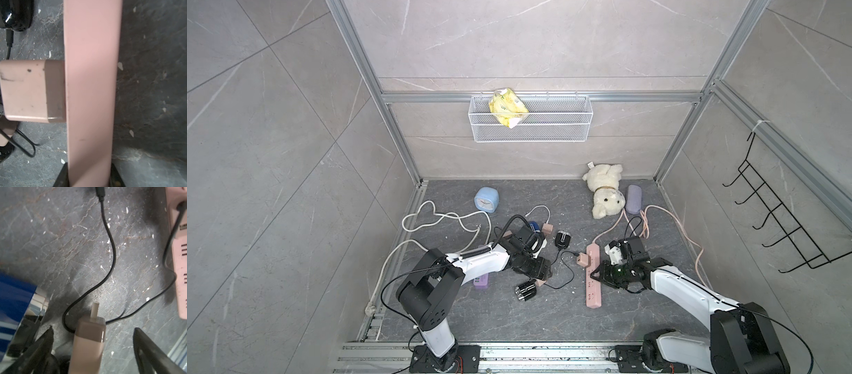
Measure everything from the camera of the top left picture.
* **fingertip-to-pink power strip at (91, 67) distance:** 3.0 inches
